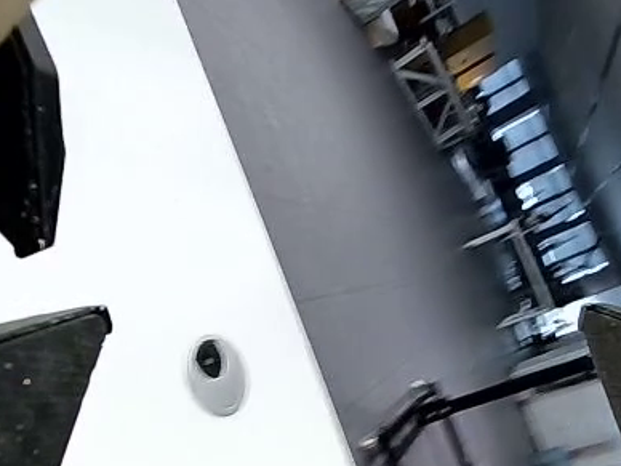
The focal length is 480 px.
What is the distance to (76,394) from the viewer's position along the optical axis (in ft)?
0.265

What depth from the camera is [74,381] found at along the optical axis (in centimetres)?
8.1

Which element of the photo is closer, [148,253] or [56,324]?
[56,324]

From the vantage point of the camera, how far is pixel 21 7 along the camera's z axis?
0.316 feet

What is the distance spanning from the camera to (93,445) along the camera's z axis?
0.223 m

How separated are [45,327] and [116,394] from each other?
193 millimetres

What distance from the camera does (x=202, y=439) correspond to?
0.279 metres

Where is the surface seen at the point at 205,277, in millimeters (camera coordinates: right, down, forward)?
(-75, 33, 351)

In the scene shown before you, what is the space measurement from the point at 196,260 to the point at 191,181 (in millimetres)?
70

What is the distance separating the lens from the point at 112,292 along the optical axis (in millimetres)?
276

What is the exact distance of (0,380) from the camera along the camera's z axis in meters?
0.065

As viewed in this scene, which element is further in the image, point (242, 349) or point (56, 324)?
point (242, 349)

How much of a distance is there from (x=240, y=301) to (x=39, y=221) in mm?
258

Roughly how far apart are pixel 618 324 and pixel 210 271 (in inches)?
12.07

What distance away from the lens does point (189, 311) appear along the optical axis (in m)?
0.320

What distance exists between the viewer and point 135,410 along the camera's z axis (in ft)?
0.822

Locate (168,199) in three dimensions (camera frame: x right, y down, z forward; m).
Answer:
(-0.100, -0.023, 0.355)

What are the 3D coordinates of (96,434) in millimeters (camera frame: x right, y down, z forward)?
(-102, 97, 228)

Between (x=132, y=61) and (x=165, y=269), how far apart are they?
0.174m

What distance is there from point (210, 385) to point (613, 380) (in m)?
0.264
